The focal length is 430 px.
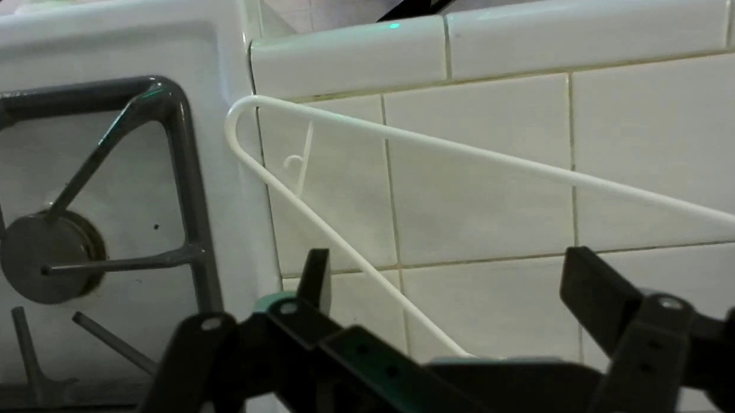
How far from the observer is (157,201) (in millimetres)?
296

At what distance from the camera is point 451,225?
276 millimetres

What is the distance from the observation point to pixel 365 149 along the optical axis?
27.5 cm

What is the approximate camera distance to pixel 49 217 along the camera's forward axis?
0.988 feet

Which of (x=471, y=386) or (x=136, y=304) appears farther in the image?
(x=136, y=304)

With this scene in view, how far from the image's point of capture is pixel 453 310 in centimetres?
28.3

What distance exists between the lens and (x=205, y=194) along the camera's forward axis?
0.290 metres

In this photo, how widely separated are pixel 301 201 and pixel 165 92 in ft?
0.360

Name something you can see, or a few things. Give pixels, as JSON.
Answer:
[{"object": "hanger", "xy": [353, 254]}]

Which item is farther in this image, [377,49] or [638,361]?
[377,49]

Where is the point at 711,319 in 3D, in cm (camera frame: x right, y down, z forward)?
(9.3, 3.1, 11.8)

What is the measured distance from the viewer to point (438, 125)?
26.8 cm

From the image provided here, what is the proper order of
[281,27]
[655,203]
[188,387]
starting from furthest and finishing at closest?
[281,27]
[655,203]
[188,387]

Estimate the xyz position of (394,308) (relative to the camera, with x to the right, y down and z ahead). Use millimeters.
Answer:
(18, 68, 286)

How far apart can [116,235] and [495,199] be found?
0.258 meters

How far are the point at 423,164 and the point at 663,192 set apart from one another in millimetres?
145

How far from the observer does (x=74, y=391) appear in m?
0.332

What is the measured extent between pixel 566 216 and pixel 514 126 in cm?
6.5
